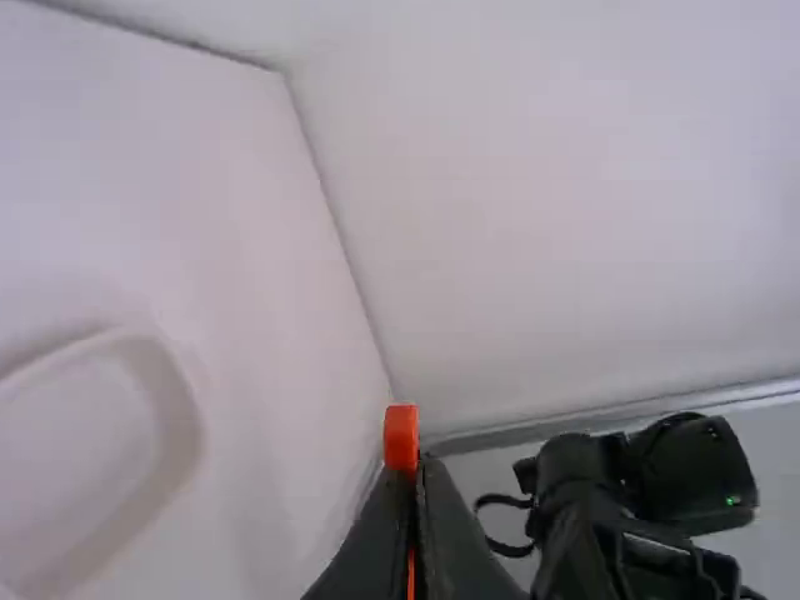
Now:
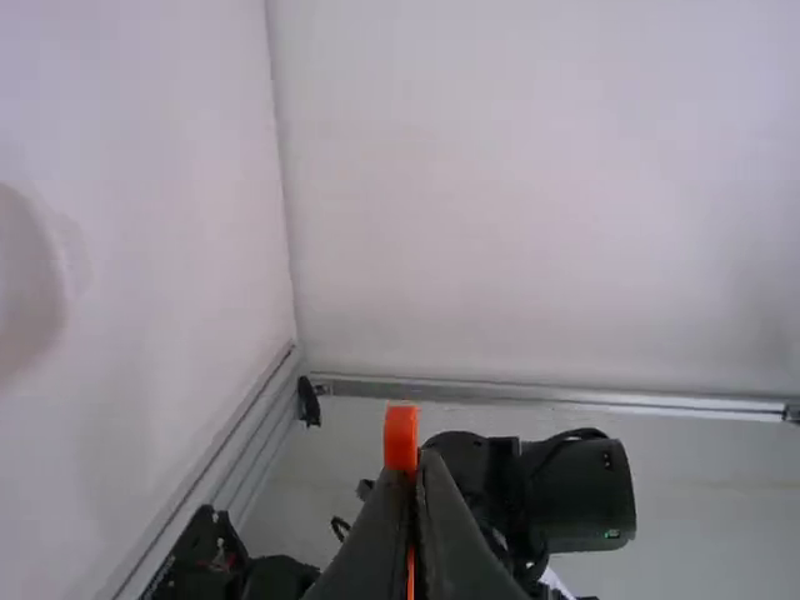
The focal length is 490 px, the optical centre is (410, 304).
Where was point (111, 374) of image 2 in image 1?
[245, 471]
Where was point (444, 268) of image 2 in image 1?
[521, 305]
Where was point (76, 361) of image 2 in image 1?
[216, 465]
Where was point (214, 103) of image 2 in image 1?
[280, 217]
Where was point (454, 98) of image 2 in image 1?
[487, 148]
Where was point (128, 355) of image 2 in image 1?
[255, 452]
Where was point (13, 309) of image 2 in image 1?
[162, 430]
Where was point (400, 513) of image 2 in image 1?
on the gripper
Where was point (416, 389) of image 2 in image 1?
[526, 430]
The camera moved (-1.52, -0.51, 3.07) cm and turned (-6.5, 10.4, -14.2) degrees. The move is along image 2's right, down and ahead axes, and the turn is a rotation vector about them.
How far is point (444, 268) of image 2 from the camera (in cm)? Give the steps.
Match in image 1: (521, 305)
Lens distortion: small
Without the rotation = (521, 305) rotated by (6.5, -10.4, 14.2) degrees = (435, 266)
Shift in x = 435 - 444 = -9 px, too small to triangulate
Depth by eye ~ 91.5 cm
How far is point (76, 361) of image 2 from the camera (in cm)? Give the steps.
Match in image 1: (216, 465)
Lens distortion: small
Without the rotation = (216, 465) rotated by (6.5, -10.4, 14.2) degrees = (81, 352)
Shift in y = 352 - 361 = -9 px, too small to triangulate
Depth by eye ~ 42.1 cm
